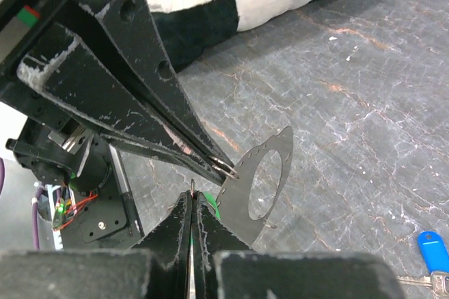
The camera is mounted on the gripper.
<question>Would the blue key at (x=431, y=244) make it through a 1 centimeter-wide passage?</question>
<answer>Nope</answer>
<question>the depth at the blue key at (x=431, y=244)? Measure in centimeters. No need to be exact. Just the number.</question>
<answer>31</answer>
